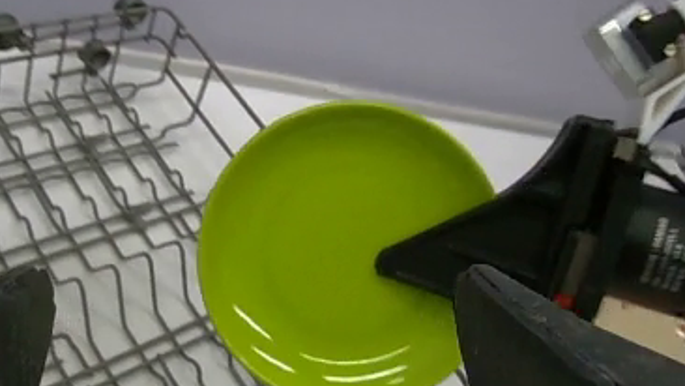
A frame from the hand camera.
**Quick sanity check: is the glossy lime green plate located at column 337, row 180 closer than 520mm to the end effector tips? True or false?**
True

